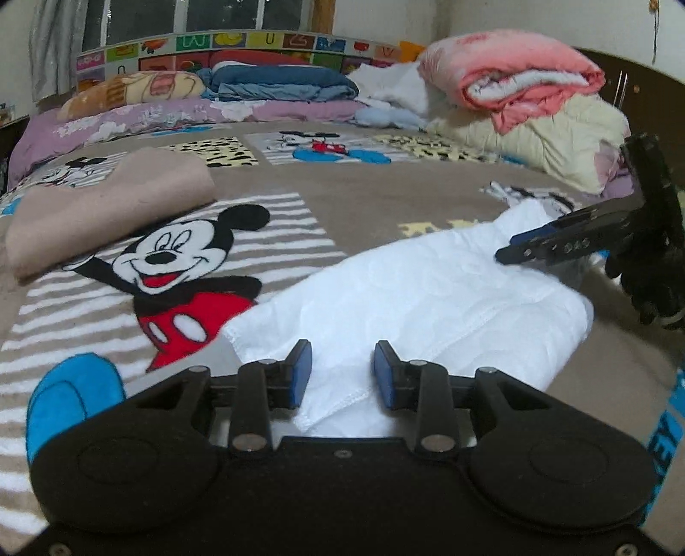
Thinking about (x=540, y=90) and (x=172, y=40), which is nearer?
(x=540, y=90)

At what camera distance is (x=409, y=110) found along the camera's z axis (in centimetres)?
114.6

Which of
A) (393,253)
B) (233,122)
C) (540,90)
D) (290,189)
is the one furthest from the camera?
(233,122)

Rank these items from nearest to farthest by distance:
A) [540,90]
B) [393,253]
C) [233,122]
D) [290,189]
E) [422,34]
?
1. [393,253]
2. [290,189]
3. [540,90]
4. [233,122]
5. [422,34]

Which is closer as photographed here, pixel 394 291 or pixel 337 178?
pixel 394 291

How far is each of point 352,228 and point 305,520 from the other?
0.287m

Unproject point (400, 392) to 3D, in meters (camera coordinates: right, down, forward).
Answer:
(0.019, 0.040, 0.100)

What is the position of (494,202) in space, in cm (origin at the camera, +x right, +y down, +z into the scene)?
(23.5, -11.3, 44.7)

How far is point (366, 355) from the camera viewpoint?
0.149 metres

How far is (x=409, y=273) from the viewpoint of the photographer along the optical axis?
192 millimetres

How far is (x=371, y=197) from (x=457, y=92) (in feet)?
2.268

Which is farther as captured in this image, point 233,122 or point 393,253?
point 233,122

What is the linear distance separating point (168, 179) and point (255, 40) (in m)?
1.388

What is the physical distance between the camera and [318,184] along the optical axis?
0.416 metres

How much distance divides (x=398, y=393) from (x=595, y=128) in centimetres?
104.8

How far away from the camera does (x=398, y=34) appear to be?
1473 mm

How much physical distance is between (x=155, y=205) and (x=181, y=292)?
0.135 m

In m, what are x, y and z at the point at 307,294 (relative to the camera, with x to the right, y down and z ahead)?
(-0.019, 0.010, 0.168)

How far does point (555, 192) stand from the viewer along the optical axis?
0.576 meters

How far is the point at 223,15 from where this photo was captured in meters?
1.069

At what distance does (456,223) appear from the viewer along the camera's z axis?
354 mm

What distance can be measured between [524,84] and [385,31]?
1.120 meters

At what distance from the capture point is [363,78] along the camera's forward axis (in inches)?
50.97
